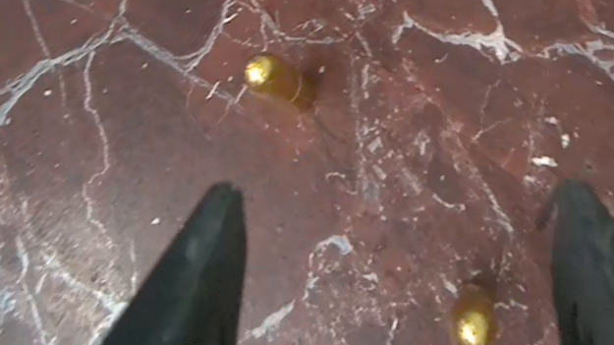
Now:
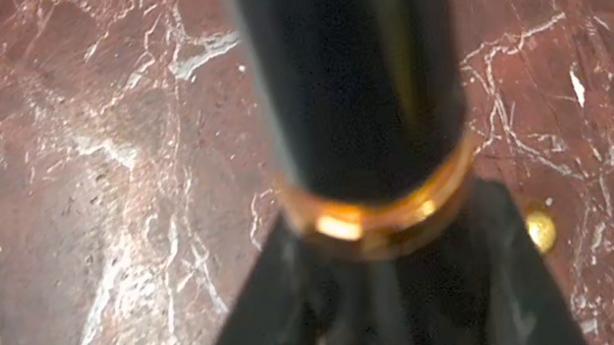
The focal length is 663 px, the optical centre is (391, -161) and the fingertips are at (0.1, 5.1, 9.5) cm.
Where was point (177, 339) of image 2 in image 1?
[46, 331]
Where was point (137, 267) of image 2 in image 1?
out of view
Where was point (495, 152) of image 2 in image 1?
[272, 51]
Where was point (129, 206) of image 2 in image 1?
out of view
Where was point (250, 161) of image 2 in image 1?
[74, 161]
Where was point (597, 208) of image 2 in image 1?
[360, 56]
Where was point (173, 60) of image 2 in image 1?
out of view
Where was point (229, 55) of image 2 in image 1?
[35, 87]
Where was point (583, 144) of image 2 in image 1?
[337, 15]
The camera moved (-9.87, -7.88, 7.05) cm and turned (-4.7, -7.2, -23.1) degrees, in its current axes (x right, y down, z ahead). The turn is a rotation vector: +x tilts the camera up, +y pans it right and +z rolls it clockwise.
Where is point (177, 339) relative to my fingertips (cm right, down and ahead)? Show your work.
Same point in image 1: (46, 331)
Lens distortion: small
Without the rotation = (46, 331) rotated by (4.7, 7.2, 23.1) degrees = (23, 87)
Shift in y = 87 - 339 = -252 px
Pixels from centre = 87 - (-161) = 248 px
Depth = (focal length * move down - pixels from centre * move ahead) / shift = (663 * (-7.88) - 248 * 7.05) / (-252) = (-5224.44 - 1748.4) / (-252) = -6972.84 / (-252) = 27.7 cm
Right of the camera ≈ -9.0 cm
Down from the camera ≈ 19.5 cm
From the fingertips = (right, down, depth) - fingertips = (-9.0, 19.5, 27.7) - (0.1, 5.1, 9.5) = (-9.1, 14.4, 18.2) cm
Would closing now pinch that exact spot? no
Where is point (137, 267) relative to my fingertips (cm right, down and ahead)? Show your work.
Same point in image 1: out of view, so can't triangulate
Depth ≈ 28.7 cm
Right of the camera ≈ -11.0 cm
Down from the camera ≈ 17.3 cm
From the fingertips = (right, down, depth) - fingertips = (-11.0, 17.3, 28.7) - (0.1, 5.1, 9.5) = (-11.1, 12.2, 19.2) cm
Would closing now pinch that exact spot? no
